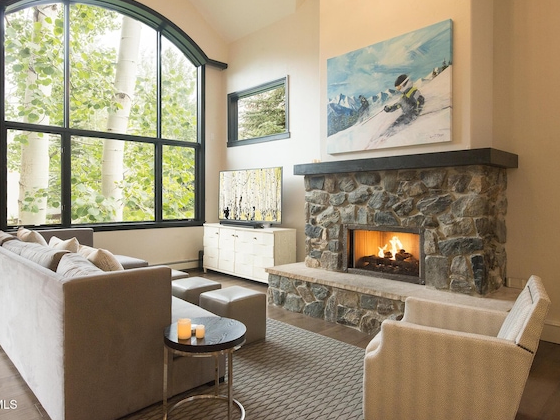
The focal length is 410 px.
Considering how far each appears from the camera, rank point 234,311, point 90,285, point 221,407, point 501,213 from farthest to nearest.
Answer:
point 501,213 > point 234,311 > point 221,407 > point 90,285

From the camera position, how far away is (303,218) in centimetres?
564

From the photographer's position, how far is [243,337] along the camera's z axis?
2.15m

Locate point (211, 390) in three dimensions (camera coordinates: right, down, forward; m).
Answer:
(-0.43, 1.13, 2.52)

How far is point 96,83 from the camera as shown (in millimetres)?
5666

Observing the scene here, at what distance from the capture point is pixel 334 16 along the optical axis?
4.54 m

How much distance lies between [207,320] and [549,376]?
237 cm

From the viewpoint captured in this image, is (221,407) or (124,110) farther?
(124,110)

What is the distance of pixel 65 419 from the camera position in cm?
192

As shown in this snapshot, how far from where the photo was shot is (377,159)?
400 cm

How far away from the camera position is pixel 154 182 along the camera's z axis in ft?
20.8

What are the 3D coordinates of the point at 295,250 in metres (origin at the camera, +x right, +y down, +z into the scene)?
(0.21, 0.57, 5.69)

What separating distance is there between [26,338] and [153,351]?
83cm

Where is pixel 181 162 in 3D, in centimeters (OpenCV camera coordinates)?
(-163, -78, 663)

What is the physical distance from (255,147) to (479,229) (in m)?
3.74

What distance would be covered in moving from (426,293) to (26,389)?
10.2 feet

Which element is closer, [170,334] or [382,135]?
[170,334]

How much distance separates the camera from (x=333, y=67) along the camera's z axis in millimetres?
4531

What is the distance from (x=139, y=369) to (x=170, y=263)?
169 inches

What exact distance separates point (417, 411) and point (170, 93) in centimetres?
580

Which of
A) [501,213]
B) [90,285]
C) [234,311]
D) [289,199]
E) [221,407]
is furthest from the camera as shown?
[289,199]

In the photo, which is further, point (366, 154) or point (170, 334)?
point (366, 154)

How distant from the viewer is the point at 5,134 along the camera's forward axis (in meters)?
4.83
